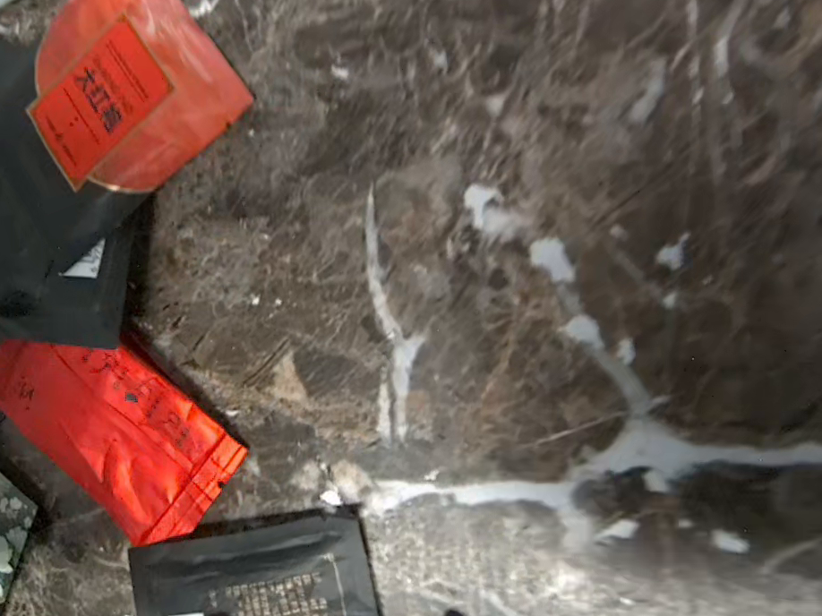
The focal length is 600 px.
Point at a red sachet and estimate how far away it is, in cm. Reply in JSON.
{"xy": [93, 403], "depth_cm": 21.1}
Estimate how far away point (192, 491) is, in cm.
20.5
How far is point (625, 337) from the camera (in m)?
0.156
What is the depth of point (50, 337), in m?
0.214
